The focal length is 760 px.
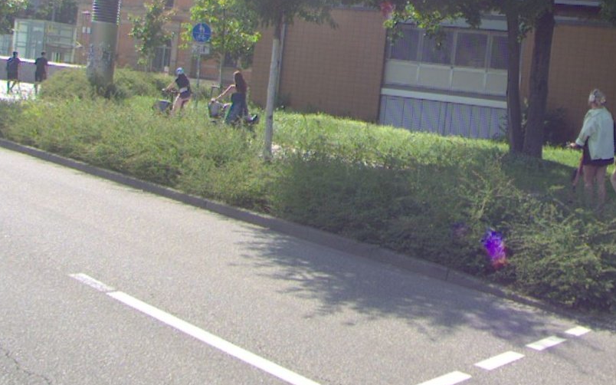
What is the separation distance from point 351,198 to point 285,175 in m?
1.56

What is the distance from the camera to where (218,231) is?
8728 millimetres

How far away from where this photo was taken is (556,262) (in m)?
6.54

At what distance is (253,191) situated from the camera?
9785 millimetres

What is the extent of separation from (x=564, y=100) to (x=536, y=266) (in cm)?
2190

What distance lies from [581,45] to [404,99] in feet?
24.3

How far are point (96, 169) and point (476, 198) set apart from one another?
6.90 m

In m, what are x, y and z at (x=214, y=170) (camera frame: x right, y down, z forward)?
(-1.23, -0.29, 10.44)

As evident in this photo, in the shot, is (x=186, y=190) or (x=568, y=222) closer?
(x=568, y=222)

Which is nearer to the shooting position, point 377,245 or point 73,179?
point 377,245

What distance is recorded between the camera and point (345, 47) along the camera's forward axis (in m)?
31.4

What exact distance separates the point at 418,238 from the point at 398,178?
642mm

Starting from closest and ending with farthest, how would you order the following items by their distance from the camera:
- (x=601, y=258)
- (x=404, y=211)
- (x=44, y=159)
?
(x=601, y=258)
(x=404, y=211)
(x=44, y=159)

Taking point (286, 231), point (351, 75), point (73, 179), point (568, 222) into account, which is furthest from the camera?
point (351, 75)

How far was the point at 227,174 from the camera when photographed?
10.1 m

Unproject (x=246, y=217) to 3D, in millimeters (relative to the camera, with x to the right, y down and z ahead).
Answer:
(-732, 282, 9591)

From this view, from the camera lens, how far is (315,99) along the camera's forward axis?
106ft

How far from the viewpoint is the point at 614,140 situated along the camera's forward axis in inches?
390

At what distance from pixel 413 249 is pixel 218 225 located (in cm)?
251

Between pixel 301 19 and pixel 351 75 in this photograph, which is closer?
pixel 301 19

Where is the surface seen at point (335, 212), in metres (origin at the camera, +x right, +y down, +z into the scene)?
(0.31, 0.21, 8.45)

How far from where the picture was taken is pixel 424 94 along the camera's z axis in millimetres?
29814

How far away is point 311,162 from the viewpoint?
10439mm
